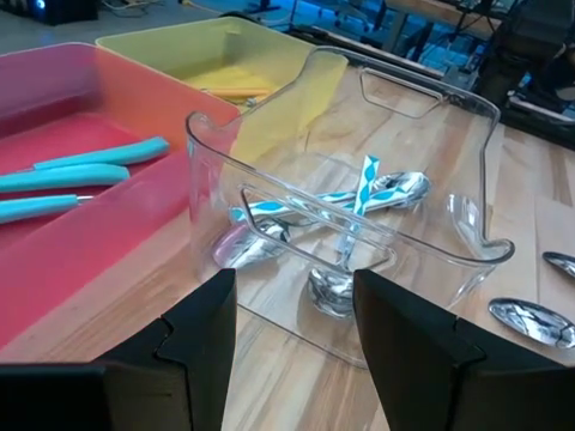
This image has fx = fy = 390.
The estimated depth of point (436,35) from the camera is 2786 millimeters.
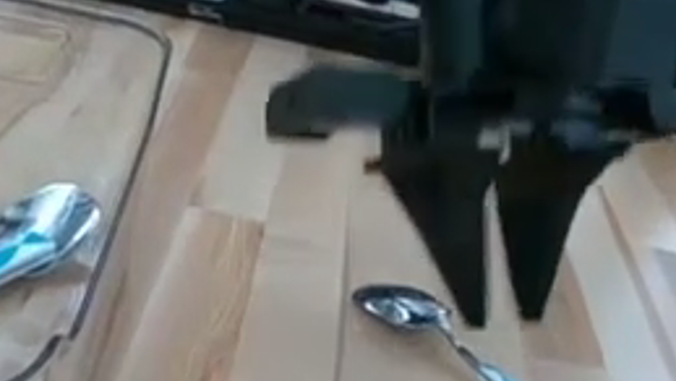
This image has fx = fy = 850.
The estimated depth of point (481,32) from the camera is 277 millimeters.
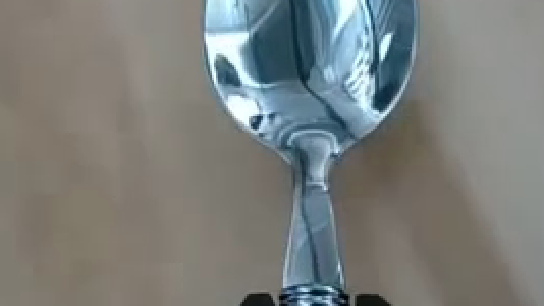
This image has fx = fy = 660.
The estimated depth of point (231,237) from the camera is 134 millimeters.
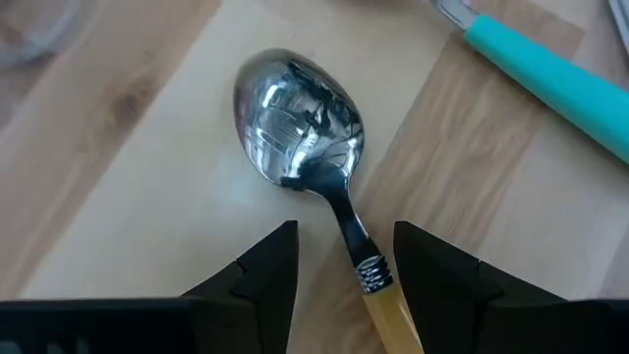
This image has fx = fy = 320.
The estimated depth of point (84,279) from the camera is 109 millimeters.
